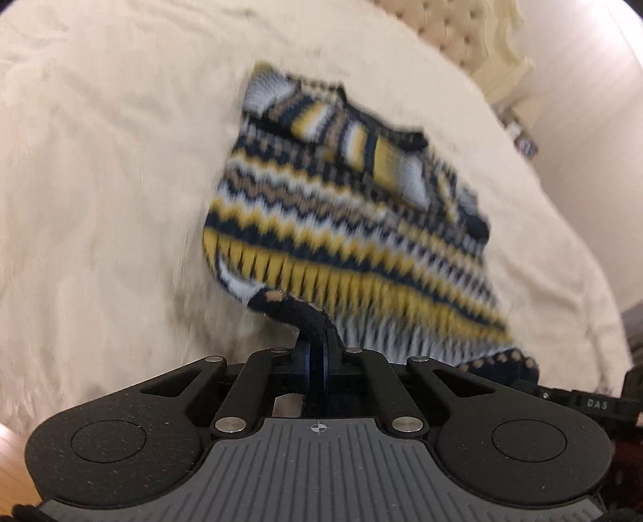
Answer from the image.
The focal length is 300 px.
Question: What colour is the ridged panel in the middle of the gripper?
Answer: The ridged panel is grey.

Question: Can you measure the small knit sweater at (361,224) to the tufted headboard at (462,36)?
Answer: 167.2 cm

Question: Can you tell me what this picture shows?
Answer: A gripper is reaching over a bed, where a patterned knit garment lies on the cover with a tufted headboard in the background.

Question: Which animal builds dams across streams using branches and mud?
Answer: Beavers build dams out of branches and mud.

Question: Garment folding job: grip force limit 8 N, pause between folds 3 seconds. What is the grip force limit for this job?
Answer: The grip force limit is 8 N.

